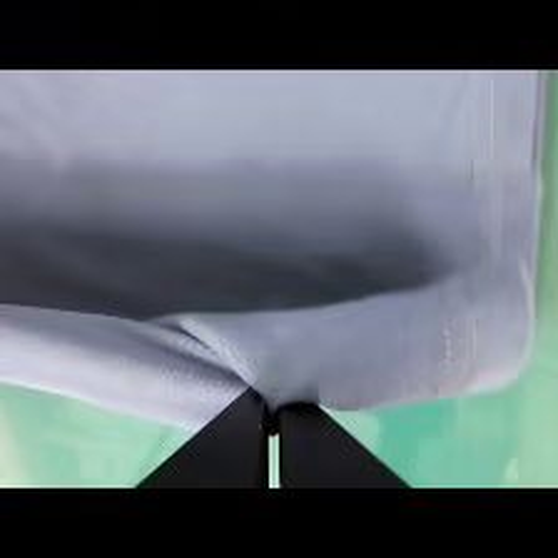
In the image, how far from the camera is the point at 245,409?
142mm

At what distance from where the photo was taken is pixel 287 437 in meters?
0.13

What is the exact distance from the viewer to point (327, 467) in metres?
0.11

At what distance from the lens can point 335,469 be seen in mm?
111

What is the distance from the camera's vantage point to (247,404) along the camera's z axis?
0.480ft

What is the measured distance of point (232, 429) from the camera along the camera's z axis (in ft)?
0.42

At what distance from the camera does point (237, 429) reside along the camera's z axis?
130 millimetres

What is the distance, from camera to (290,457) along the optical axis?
0.401 feet

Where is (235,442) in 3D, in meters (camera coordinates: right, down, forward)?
(-0.001, 0.029, 0.123)

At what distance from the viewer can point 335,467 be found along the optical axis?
111mm
